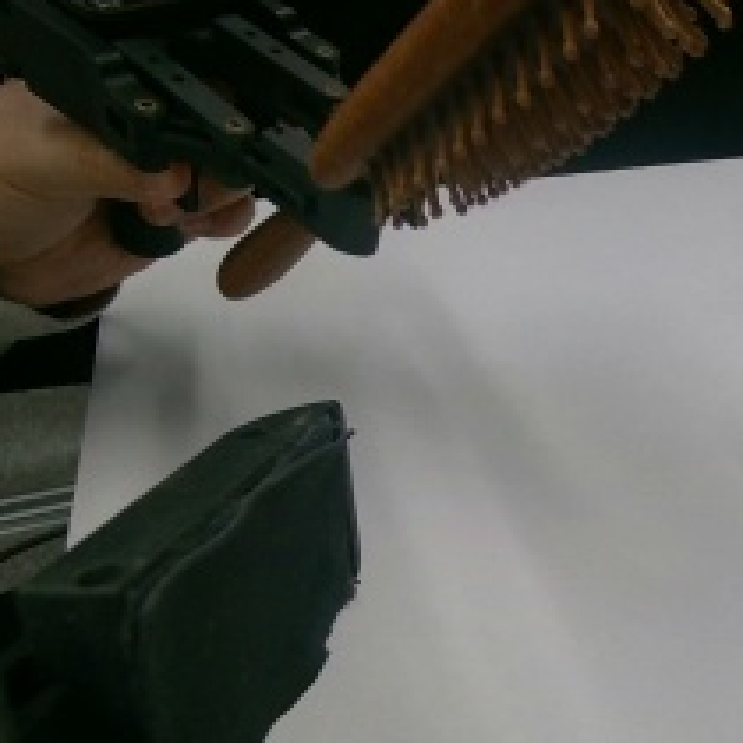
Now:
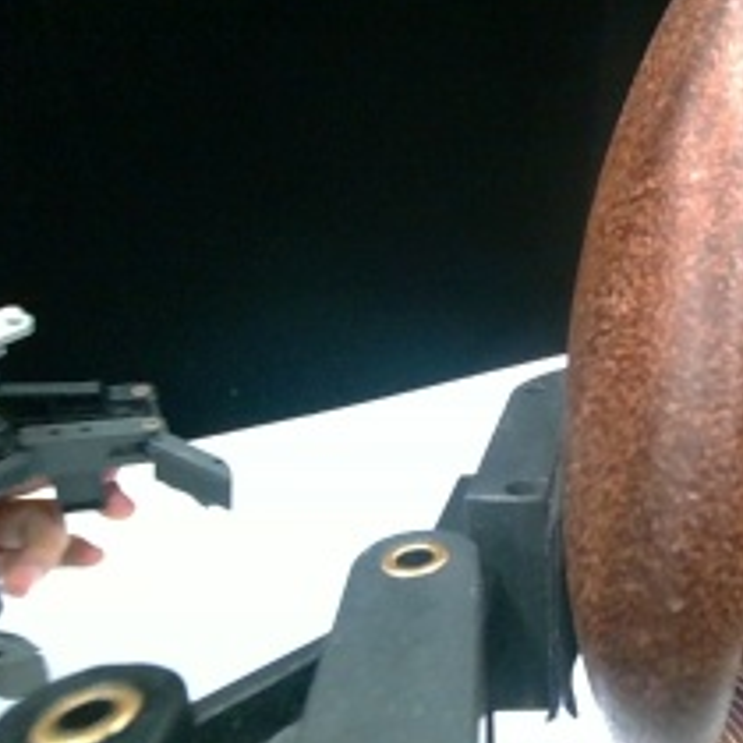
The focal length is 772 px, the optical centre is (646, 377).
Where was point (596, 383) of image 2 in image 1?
moved
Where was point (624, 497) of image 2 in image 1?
moved
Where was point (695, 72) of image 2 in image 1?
moved
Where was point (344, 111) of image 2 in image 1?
out of view
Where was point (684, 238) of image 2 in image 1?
moved
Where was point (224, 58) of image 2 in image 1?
out of view
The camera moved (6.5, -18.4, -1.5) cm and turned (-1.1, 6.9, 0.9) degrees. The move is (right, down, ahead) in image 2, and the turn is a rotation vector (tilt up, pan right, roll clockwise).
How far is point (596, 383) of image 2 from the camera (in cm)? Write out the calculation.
In image 1: it moved, so can't triangulate
Depth ≈ 6.6 cm
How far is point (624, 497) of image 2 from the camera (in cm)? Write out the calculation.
In image 1: it moved, so can't triangulate
Depth ≈ 6.3 cm
